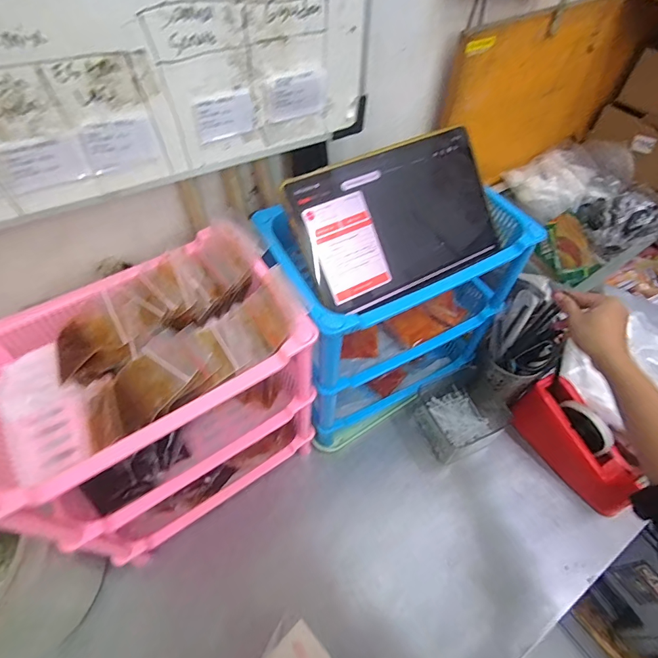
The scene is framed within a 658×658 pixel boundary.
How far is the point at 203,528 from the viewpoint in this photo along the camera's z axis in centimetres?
62.0

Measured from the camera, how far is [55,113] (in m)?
0.344

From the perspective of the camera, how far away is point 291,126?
1.558 ft

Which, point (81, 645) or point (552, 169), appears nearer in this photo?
point (81, 645)

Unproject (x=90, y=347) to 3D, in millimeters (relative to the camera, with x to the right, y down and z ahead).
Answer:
(-237, 18, 404)

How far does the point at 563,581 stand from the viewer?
1.865 ft

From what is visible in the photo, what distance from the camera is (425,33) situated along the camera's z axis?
553 mm

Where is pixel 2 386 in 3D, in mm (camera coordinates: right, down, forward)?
(-319, 56, 399)

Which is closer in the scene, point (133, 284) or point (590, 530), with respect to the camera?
point (133, 284)

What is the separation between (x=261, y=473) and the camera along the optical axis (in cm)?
61.7

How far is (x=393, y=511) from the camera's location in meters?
0.623

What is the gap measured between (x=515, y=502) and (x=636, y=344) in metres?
0.335

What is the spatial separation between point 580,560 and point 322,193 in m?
0.620

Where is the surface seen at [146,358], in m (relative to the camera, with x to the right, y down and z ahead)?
(-0.179, 0.029, 0.399)

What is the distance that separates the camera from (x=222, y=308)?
46.3cm

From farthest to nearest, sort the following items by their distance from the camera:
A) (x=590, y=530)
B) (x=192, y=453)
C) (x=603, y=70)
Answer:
(x=603, y=70), (x=590, y=530), (x=192, y=453)

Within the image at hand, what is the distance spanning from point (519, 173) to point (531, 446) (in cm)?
55.3

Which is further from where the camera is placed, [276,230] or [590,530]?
[590,530]

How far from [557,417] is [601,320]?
0.214 meters

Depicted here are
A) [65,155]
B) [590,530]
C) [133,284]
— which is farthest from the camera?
[590,530]

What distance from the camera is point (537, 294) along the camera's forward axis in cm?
59.7

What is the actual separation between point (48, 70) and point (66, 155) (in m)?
0.066

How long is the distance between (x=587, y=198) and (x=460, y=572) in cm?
75.4
